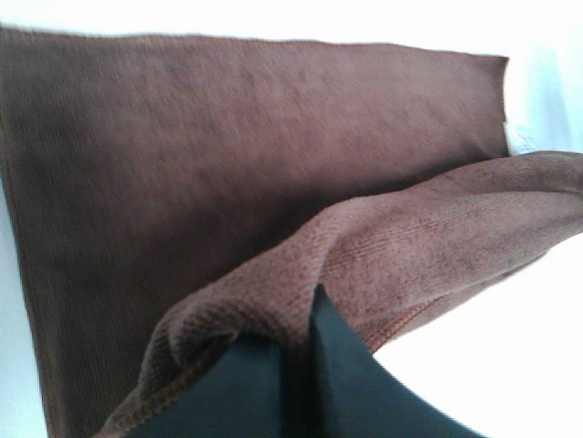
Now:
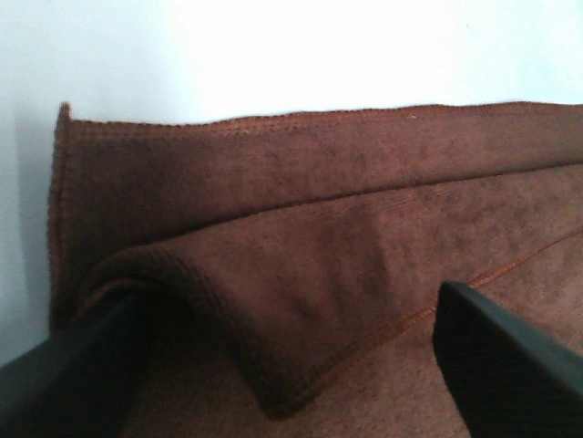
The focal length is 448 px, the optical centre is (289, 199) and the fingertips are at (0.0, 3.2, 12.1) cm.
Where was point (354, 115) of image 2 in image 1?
[243, 43]
